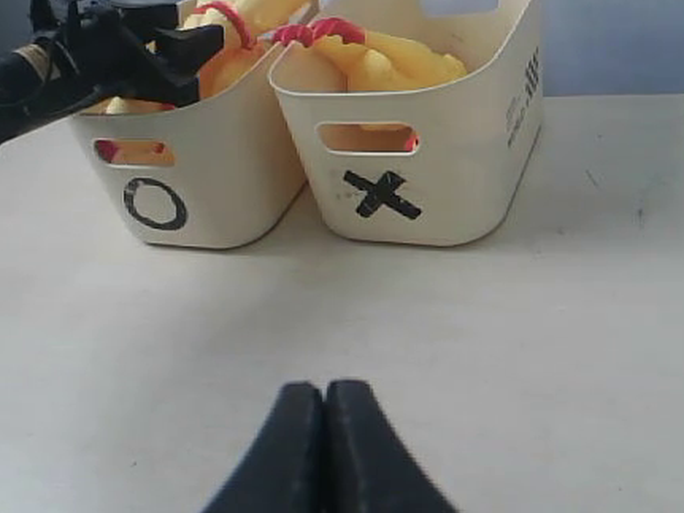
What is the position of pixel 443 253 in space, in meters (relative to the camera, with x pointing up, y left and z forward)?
(0.003, -0.078, 0.605)

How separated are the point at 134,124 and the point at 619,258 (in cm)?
38.0

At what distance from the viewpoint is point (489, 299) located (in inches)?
21.77

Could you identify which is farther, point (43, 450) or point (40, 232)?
point (40, 232)

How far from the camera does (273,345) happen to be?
1.862 ft

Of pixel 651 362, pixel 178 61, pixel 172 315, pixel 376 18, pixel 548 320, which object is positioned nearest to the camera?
pixel 651 362

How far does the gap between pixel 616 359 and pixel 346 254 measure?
228mm

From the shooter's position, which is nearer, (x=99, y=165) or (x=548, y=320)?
(x=548, y=320)

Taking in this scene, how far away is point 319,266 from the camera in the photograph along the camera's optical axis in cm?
62.9

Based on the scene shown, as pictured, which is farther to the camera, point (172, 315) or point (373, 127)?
point (172, 315)

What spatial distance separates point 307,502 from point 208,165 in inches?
21.69

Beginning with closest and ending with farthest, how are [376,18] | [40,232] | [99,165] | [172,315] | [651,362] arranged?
[651,362]
[172,315]
[99,165]
[376,18]
[40,232]

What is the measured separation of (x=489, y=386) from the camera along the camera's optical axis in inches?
19.38

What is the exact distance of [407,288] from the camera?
1.916ft

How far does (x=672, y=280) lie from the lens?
529 mm

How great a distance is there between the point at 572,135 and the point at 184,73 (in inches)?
13.52

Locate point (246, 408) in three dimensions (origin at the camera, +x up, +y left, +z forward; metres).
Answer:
(-0.101, 0.064, 0.524)

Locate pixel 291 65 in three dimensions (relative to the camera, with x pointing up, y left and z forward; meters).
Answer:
(0.150, 0.040, 0.609)

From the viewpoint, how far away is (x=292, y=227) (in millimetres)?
680

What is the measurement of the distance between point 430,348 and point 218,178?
0.225 metres

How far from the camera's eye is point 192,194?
64.1 cm

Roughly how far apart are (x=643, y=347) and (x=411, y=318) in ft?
0.497

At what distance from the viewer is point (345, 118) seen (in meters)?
0.542
